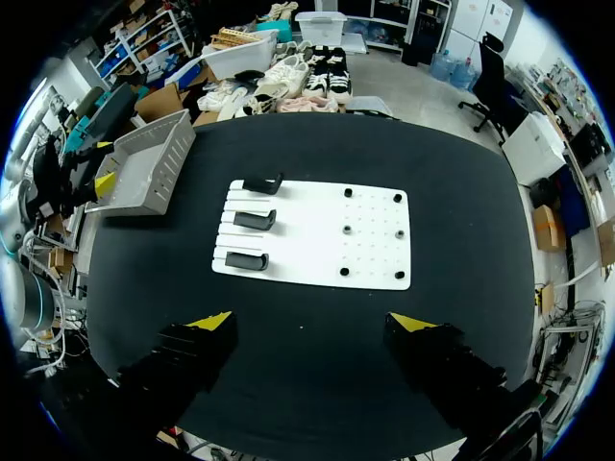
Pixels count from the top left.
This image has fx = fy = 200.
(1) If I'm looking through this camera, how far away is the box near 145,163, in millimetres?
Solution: 384 mm
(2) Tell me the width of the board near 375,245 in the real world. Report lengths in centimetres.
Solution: 15.8 cm
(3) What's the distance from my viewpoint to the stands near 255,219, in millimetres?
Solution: 275 mm
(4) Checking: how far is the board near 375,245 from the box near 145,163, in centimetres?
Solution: 59.5 cm
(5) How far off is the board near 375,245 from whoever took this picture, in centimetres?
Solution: 28.2 cm
